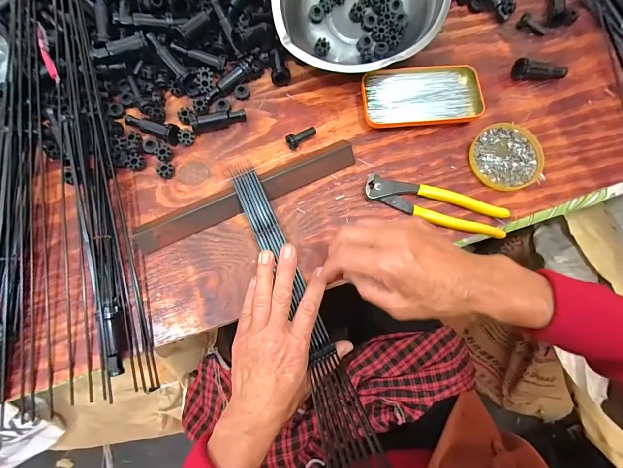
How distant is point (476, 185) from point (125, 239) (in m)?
0.41

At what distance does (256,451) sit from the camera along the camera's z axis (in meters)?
0.30

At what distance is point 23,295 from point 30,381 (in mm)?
90

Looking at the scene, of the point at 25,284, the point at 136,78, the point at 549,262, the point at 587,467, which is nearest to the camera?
the point at 25,284

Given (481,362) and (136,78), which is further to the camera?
(481,362)

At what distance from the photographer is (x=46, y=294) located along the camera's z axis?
35.8 centimetres

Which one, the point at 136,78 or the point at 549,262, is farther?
the point at 549,262

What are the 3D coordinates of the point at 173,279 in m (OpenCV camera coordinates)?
(-0.155, 0.051, 0.370)

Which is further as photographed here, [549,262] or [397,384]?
[549,262]

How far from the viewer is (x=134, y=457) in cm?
104.2

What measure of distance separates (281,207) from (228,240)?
0.07 metres

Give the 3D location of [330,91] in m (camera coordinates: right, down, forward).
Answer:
(0.024, -0.184, 0.424)

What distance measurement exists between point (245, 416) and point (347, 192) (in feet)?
0.84

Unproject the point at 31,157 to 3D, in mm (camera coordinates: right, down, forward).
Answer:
(-317, -86, 371)

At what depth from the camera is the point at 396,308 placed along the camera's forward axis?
11.19 inches

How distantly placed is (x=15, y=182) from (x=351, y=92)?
0.40m

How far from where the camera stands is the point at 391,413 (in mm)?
446

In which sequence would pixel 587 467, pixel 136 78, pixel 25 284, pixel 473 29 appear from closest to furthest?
pixel 25 284, pixel 136 78, pixel 473 29, pixel 587 467

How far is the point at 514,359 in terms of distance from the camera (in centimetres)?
84.6

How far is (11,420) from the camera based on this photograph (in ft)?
2.03

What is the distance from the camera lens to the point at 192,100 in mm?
410

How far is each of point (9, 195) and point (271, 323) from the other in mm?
320

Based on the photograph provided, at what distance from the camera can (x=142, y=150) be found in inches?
15.45
